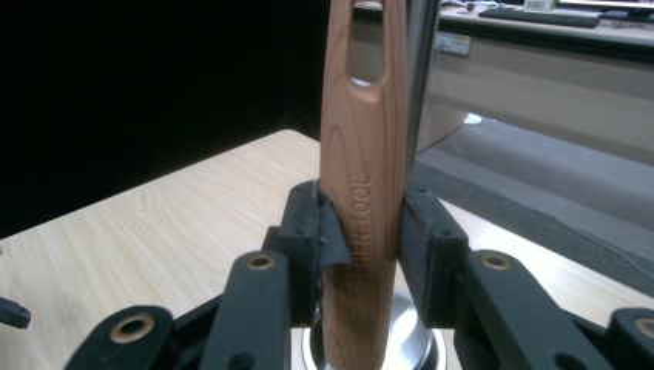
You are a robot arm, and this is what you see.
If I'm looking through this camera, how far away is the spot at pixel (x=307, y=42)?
141.1 centimeters
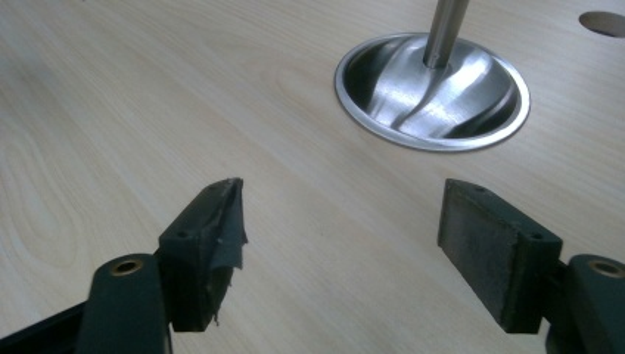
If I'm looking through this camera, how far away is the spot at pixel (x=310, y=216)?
18.7 centimeters
